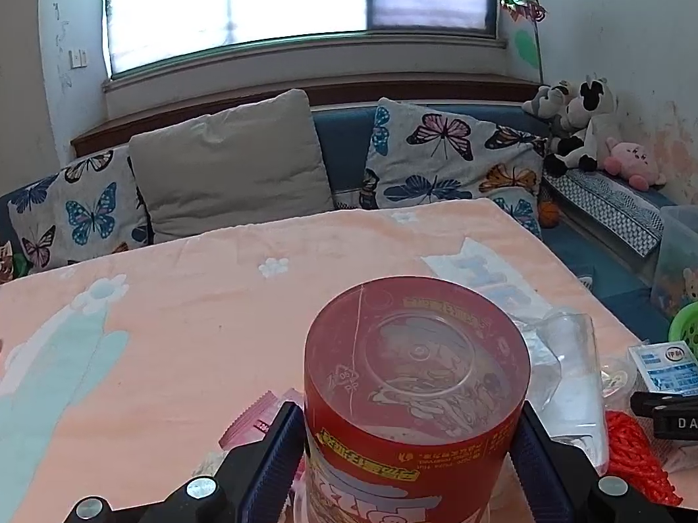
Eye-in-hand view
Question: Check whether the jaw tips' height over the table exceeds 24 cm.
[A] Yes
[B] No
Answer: [B]

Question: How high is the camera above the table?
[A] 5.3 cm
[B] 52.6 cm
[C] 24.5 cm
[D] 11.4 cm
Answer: [C]

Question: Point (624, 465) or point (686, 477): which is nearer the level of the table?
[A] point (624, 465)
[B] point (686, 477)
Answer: [B]

